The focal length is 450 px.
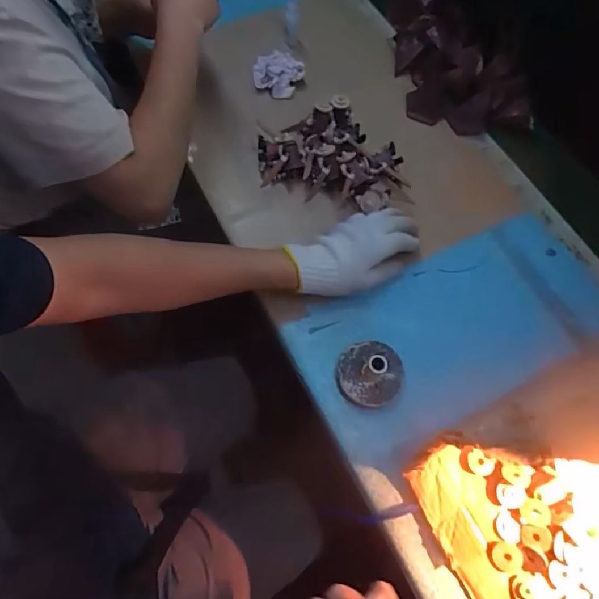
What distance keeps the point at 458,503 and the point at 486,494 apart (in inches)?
1.25

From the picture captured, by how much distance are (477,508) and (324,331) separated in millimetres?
254

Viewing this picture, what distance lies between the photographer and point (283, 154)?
2.032ft

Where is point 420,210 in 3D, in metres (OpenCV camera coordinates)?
(0.169, -0.124, 0.626)

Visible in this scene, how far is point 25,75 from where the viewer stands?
0.44 m

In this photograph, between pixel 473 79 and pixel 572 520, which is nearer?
pixel 572 520

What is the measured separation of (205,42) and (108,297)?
503mm

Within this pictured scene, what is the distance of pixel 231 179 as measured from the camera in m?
0.64

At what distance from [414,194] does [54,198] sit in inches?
19.26

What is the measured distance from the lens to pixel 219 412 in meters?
0.72

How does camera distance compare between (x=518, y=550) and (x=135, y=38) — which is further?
(x=135, y=38)

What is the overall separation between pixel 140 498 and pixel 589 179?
0.87m

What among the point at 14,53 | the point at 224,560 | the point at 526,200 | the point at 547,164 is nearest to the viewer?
the point at 14,53

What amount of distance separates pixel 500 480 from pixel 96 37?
0.77 metres

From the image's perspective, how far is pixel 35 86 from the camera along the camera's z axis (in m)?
0.45

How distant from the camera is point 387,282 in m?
0.56

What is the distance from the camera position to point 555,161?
764 mm

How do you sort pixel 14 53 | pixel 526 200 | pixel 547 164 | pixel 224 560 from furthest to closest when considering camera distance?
1. pixel 547 164
2. pixel 526 200
3. pixel 224 560
4. pixel 14 53

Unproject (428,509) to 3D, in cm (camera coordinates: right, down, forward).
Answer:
(13.6, 22.2, 47.1)

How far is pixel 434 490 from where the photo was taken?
47.7cm

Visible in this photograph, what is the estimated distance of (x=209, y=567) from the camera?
574 mm

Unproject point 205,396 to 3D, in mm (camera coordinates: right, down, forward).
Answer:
(-152, 156, 721)

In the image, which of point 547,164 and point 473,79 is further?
point 547,164
